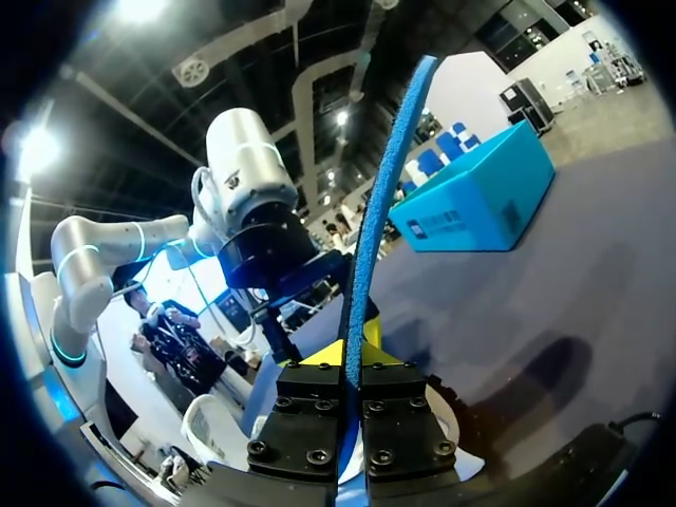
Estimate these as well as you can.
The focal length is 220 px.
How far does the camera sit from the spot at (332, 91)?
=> About 5021 millimetres.
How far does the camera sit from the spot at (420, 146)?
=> About 6016 millimetres.
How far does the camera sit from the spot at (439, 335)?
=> About 267 millimetres.
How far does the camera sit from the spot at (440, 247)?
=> About 484 millimetres.
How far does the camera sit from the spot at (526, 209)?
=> About 292 millimetres.
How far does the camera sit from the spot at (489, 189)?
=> About 273 millimetres.
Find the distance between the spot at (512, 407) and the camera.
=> About 112 millimetres.
